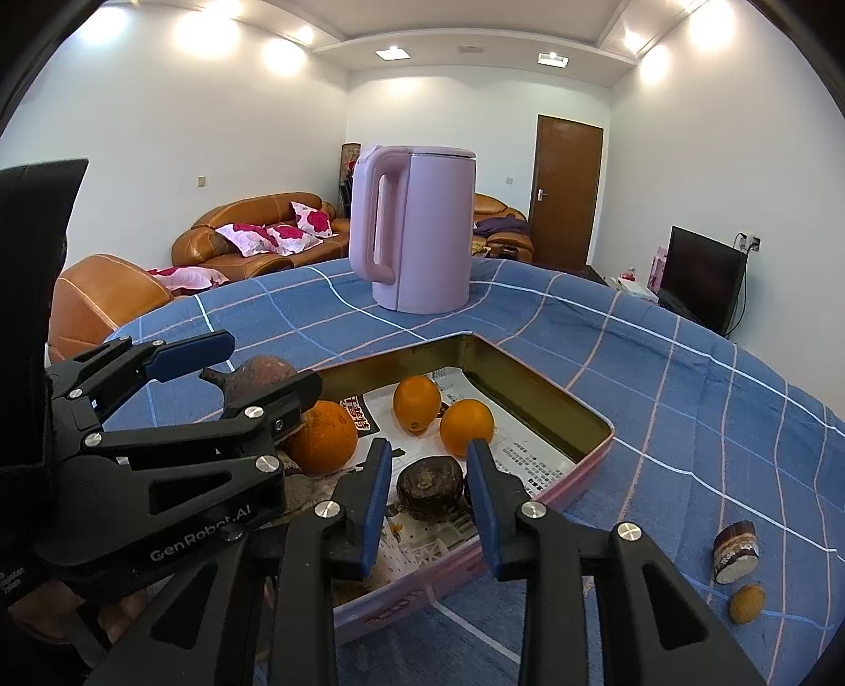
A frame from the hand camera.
Query: Where in 3D space is the pink kettle, relative to the camera? Use the camera axes x right, y down, z forward and give the answer in cm.
Result: (-1.6, -19.2, 33.8)
